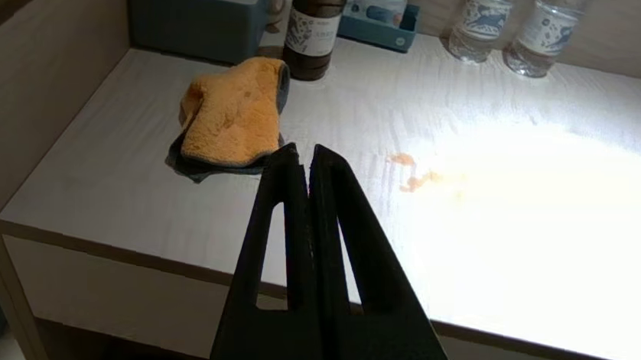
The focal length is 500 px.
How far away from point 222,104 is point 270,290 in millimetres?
193

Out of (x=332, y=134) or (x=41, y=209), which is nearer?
(x=41, y=209)

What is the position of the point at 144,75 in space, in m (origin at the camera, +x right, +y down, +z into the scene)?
(-0.219, -0.130, 0.595)

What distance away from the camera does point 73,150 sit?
482 mm

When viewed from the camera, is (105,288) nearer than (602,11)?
Yes

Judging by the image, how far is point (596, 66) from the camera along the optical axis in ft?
2.723

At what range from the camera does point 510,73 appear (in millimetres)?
776

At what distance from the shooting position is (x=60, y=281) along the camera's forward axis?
45.1cm

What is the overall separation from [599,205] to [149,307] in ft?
1.632

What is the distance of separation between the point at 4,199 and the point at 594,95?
0.779m

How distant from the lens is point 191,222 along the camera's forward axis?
450mm

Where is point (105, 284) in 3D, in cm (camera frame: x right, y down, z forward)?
(-20.2, 9.9, 44.8)

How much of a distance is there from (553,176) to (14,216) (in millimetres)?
575

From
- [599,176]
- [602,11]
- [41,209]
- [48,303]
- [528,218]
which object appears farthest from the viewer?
[602,11]

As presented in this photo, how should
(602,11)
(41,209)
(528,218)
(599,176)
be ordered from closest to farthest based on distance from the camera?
(41,209) → (528,218) → (599,176) → (602,11)

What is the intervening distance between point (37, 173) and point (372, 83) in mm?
429

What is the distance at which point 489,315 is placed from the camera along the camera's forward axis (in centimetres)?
44.7

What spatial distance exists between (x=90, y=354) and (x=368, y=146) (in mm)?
514

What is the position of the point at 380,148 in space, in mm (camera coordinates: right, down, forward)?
(66, -36, 581)

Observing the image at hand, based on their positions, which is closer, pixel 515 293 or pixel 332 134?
pixel 515 293

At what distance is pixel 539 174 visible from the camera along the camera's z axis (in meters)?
0.612

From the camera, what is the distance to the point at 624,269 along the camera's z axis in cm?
52.8

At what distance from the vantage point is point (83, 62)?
510mm
